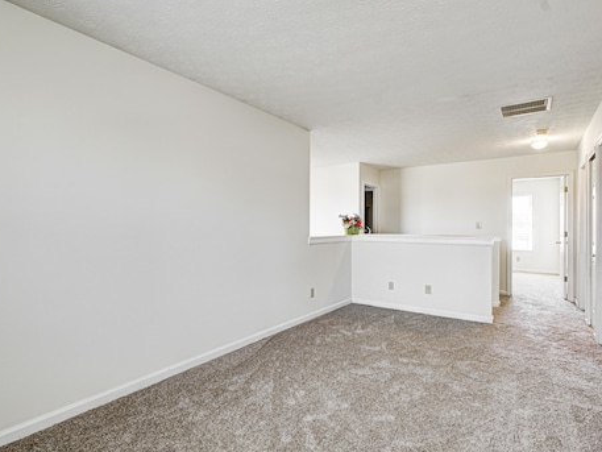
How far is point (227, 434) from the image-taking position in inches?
78.8

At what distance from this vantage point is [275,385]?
8.61ft

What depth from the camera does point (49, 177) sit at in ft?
6.83

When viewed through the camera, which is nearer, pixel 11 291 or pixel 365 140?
pixel 11 291

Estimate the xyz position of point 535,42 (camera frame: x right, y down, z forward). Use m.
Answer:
(1.51, -1.18, 2.43)

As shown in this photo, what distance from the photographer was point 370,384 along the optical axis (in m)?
2.67

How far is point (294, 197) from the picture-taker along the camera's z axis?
13.7ft

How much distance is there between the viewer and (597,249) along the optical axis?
3710 millimetres

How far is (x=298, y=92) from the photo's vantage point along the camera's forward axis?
3.28m

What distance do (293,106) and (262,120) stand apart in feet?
1.19

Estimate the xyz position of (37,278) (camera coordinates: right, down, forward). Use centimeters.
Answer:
(-151, 30, 203)

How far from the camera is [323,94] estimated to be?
333 cm

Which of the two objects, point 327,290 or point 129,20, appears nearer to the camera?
point 129,20

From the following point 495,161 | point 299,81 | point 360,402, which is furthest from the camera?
point 495,161

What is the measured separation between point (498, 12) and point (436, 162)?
485 centimetres

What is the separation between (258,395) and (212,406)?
12.4 inches

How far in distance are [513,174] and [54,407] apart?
262 inches

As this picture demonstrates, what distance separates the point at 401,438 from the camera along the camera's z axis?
1999 millimetres

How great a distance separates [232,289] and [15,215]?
5.87 feet

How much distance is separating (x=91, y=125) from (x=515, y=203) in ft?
31.9

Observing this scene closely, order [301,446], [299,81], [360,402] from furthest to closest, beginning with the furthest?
[299,81] → [360,402] → [301,446]

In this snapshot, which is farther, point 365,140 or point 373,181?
point 373,181

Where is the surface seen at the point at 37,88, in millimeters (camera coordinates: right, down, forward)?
(-1507, -782, 2030)
